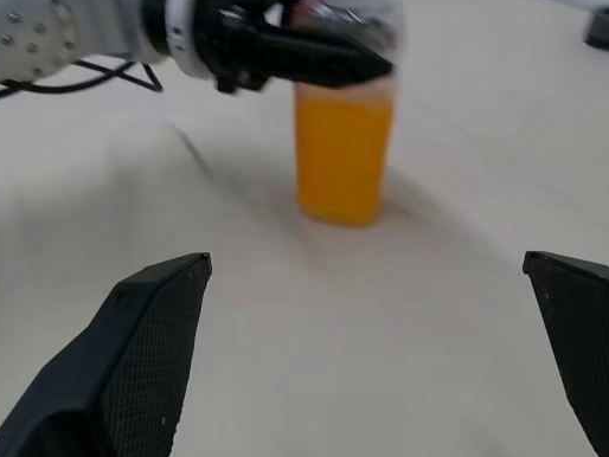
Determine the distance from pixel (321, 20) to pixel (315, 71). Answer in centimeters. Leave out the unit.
2.9
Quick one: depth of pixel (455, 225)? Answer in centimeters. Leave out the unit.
31.3
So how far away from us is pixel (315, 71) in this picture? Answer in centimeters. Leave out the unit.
23.9
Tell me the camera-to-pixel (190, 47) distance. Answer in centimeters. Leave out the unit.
25.5
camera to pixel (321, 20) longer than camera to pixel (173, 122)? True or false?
False.
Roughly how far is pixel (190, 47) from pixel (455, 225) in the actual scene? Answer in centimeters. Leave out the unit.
20.0
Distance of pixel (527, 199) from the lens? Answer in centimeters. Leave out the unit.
33.2
